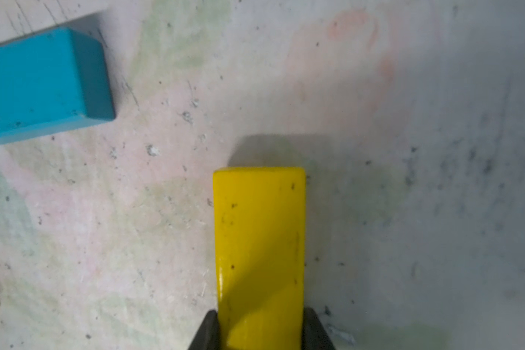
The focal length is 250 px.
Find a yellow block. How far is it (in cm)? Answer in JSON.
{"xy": [259, 195], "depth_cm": 7.8}
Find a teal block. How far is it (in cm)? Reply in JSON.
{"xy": [27, 89], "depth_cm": 9.3}
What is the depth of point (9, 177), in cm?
11.9
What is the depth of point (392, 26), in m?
0.081
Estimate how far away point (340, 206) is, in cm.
9.1
